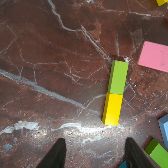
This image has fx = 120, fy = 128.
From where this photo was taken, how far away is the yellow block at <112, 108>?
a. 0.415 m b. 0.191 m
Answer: b
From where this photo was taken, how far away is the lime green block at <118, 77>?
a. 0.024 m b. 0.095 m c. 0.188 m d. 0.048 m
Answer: c
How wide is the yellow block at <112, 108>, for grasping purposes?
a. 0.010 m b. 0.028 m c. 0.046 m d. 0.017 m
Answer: b
